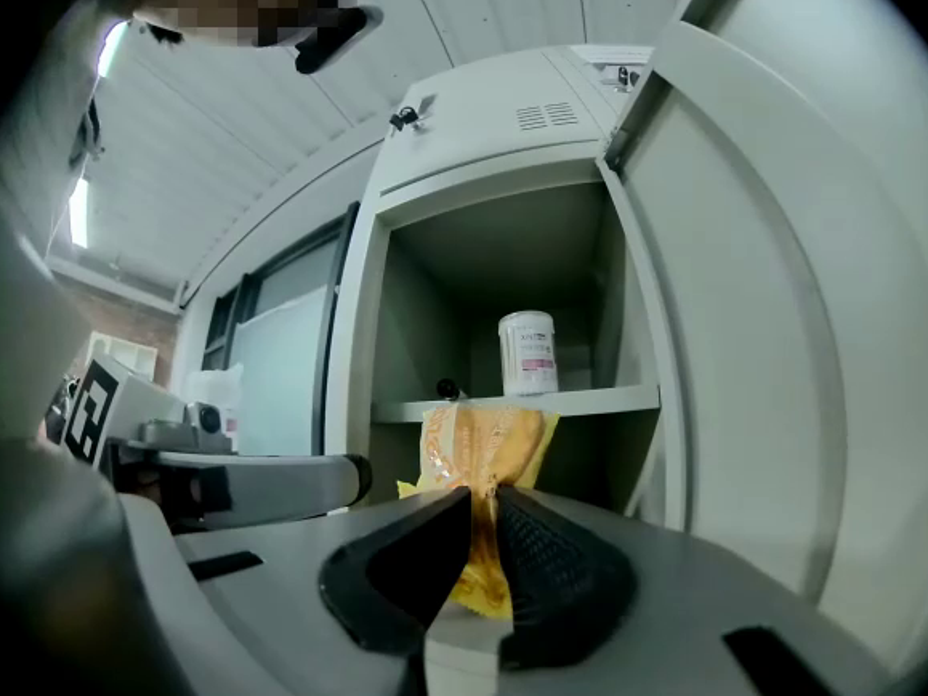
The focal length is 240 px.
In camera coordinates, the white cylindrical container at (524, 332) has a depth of 21.6 cm.
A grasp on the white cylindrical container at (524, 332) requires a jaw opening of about 4.7 cm.
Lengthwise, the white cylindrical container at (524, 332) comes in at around 7.5 cm.
